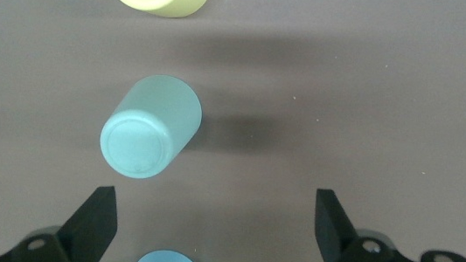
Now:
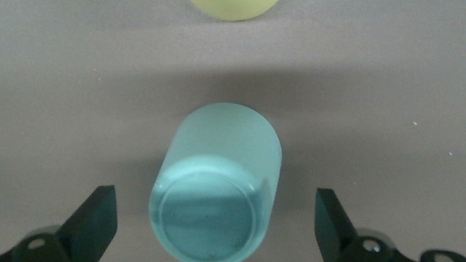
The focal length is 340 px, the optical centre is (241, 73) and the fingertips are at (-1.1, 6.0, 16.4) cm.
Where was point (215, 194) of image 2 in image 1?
[140, 134]
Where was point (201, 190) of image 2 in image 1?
[132, 131]
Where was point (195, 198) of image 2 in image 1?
[128, 135]
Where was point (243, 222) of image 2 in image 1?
[156, 151]
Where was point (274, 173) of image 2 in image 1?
[188, 126]
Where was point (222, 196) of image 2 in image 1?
[144, 135]
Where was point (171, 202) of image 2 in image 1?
[114, 136]
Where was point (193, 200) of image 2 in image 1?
[127, 136]
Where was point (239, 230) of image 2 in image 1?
[154, 156]
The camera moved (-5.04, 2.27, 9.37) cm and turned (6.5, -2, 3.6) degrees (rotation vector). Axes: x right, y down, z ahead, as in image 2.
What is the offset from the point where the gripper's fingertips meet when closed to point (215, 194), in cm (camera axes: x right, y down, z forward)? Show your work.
In image 1: (140, 134)
Lens distortion: small
Without the rotation = (140, 134) rotated by (-6.5, 2, -3.6) degrees = (155, 180)
Shift in x = 155 - 215 = -60 px
Pixels from centre = 155 - 241 = -86 px
Depth = (focal length * move right - pixels from centre * move ahead) / shift = (340 * (-5.04) - (-86) * 9.37) / (-60) = (-1713.6 - (-805.82)) / (-60) = -907.78 / (-60) = 15.1 cm
Right of the camera = (x - centre x) * depth / focal length = (215 - 241) * 15.1 / 340 = -1.2 cm
Down from the camera = (y - centre y) * depth / focal length = (194 - 73) * 15.1 / 340 = 5.4 cm
From the fingertips = (right, down, depth) - fingertips = (-1.2, 5.4, 15.1) - (-1.1, 6.0, 16.4) = (-0.1, -0.6, -1.3) cm
Is that point where the fingertips would close? yes
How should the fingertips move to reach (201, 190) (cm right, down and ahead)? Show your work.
In image 1: (132, 131)
Lens distortion: small
Without the rotation = (132, 131) rotated by (-6.5, 2, -3.6) degrees = (147, 177)
Shift in x = 147 - 201 = -54 px
Pixels from centre = 147 - 241 = -94 px
Depth = (focal length * move right - pixels from centre * move ahead) / shift = (340 * (-5.04) - (-94) * 9.37) / (-54) = (-1713.6 - (-880.78)) / (-54) = -832.82 / (-54) = 15.4 cm
Right of the camera = (x - centre x) * depth / focal length = (201 - 241) * 15.4 / 340 = -1.8 cm
Down from the camera = (y - centre y) * depth / focal length = (190 - 73) * 15.4 / 340 = 5.3 cm
From the fingertips = (right, down, depth) - fingertips = (-1.8, 5.3, 15.4) - (-1.1, 6.0, 16.4) = (-0.7, -0.7, -1.0) cm
Is that point where the fingertips would close? yes
